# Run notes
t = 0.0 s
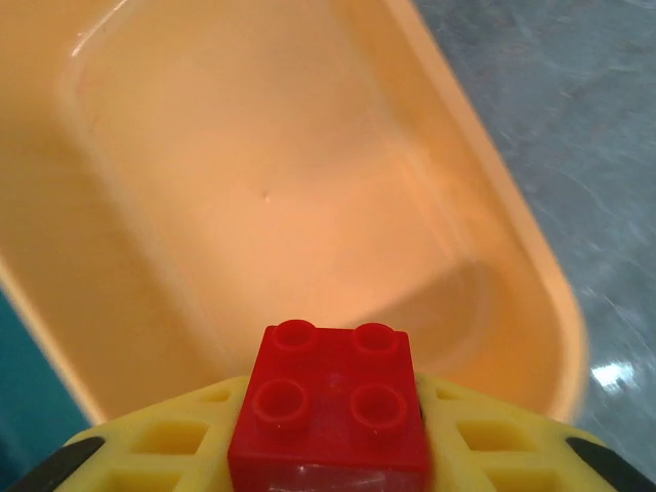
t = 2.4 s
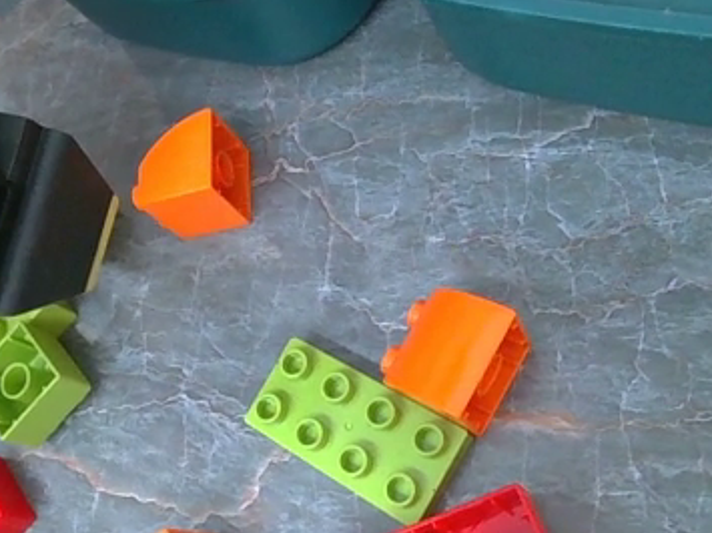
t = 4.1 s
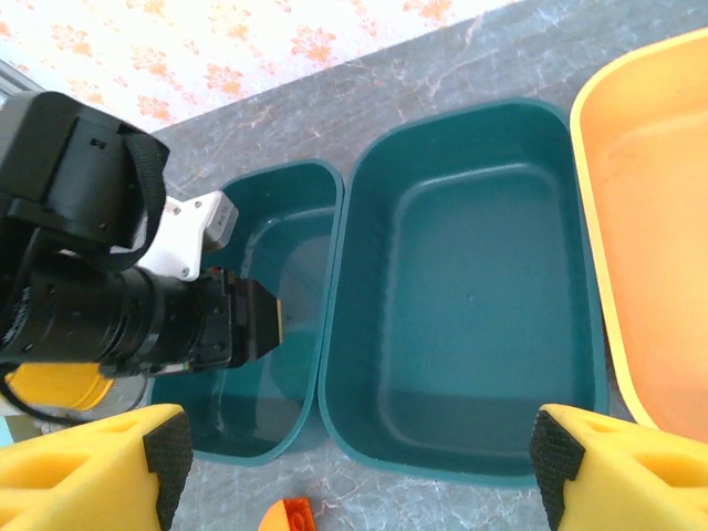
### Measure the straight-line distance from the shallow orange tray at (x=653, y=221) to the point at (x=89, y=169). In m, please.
0.325 meters.

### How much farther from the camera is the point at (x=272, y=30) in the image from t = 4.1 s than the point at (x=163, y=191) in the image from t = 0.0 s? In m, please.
0.291 meters.

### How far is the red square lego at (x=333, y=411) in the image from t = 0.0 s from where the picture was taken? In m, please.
0.069 meters.

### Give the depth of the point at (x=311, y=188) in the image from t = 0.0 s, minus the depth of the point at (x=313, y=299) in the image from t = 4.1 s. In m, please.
-0.209 meters.

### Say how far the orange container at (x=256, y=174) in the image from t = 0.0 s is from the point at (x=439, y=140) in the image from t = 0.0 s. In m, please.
0.083 meters.

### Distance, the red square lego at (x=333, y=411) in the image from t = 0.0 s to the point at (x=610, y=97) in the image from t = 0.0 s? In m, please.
0.163 meters.

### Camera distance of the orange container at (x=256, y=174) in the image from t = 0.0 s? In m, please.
0.185 meters.

